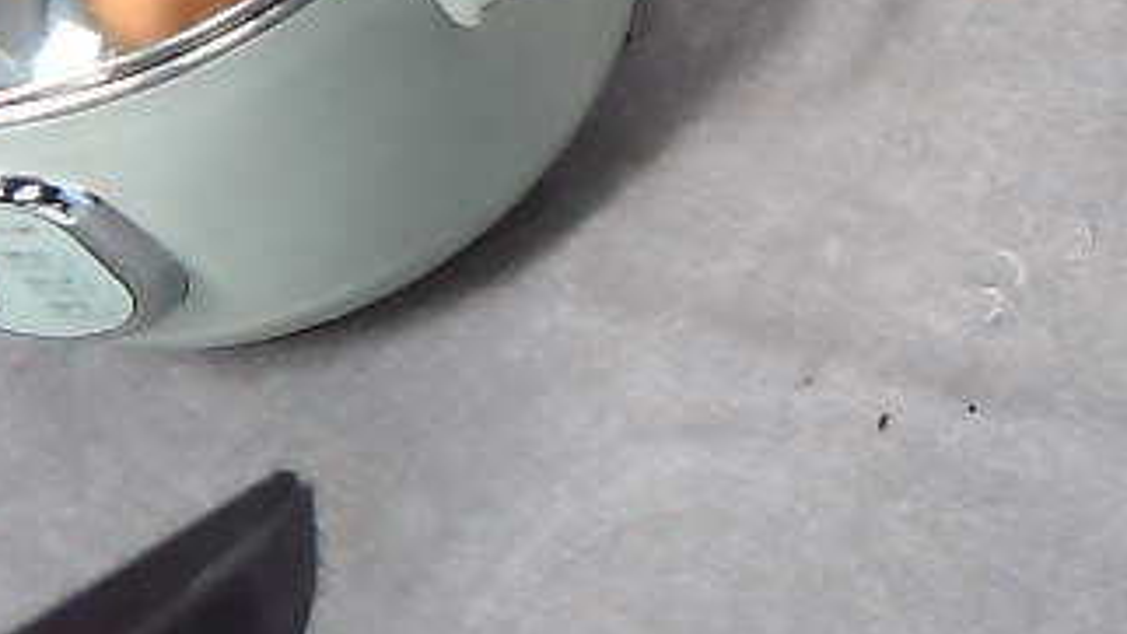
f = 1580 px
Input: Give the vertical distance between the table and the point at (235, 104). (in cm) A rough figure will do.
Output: Approx. 11 cm
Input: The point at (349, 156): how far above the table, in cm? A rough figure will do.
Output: Approx. 8 cm
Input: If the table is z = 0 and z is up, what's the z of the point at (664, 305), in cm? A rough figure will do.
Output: Approx. 0 cm
